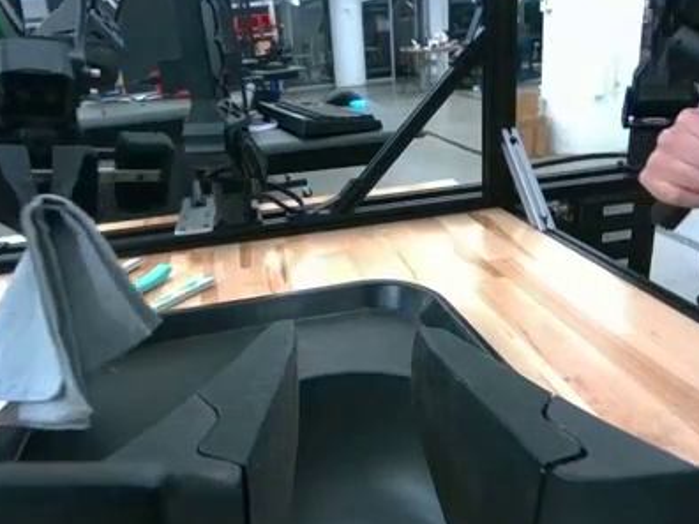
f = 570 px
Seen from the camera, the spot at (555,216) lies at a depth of 78 centimetres.
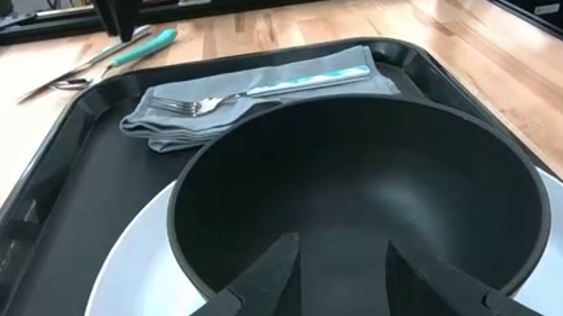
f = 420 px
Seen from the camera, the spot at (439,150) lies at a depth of 22 centimetres.
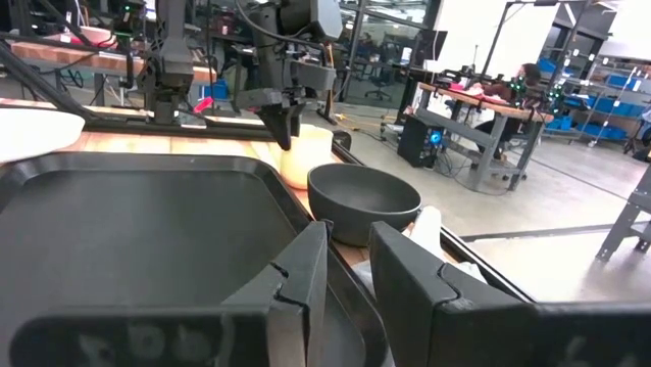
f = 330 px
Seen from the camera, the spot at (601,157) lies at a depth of 544 centimetres.
